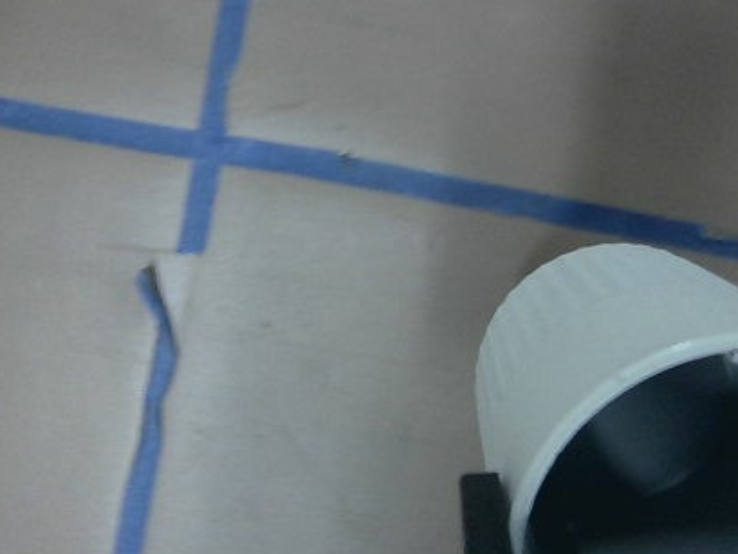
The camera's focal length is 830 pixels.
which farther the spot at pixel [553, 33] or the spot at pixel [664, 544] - The spot at pixel [553, 33]
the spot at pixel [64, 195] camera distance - 29.9 cm
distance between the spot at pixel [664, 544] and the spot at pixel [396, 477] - 11.0 cm
